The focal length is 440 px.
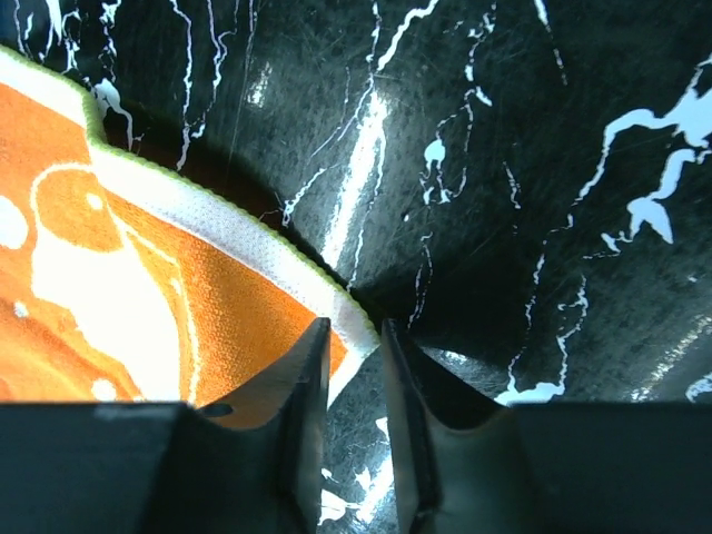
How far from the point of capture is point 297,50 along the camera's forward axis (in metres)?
0.13

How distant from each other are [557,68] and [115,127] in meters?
0.16

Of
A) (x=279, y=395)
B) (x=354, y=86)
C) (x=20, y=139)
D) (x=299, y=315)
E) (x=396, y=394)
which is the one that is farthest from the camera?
(x=20, y=139)

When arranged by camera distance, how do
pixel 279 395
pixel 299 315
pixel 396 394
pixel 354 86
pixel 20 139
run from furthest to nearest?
pixel 20 139, pixel 299 315, pixel 354 86, pixel 396 394, pixel 279 395

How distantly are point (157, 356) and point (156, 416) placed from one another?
0.628 ft

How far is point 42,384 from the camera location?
0.899 feet

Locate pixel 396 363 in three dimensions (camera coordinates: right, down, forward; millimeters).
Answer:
(9, 23, 107)

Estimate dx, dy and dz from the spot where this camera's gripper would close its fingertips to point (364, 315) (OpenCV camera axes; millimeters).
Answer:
(3, -4, 1)

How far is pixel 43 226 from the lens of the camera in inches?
8.31

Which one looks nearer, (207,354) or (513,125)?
(513,125)

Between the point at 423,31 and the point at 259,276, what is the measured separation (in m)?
0.09

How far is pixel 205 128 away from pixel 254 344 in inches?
3.15

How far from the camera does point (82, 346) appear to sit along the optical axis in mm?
239

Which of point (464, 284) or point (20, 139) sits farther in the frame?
point (20, 139)

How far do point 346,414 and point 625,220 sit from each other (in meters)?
0.12

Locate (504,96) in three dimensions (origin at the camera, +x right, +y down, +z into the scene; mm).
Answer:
(37, -45, 112)

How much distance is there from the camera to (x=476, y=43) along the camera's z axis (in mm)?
110

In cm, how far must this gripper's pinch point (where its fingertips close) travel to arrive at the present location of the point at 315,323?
1.6

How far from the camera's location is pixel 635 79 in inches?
3.90

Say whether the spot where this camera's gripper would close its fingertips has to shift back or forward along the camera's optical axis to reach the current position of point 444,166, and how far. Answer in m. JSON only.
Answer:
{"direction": "back", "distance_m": 0.025}

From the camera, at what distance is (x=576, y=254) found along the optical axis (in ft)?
0.39

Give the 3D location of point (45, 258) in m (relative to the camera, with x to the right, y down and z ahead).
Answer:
(-0.162, -0.007, 0.222)

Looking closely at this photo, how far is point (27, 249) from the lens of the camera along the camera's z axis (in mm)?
225

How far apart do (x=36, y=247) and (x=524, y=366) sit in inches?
9.37

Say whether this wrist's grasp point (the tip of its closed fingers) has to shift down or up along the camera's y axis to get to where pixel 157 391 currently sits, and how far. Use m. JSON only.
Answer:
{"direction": "down", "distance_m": 0.040}

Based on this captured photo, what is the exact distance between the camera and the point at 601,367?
12.6 centimetres
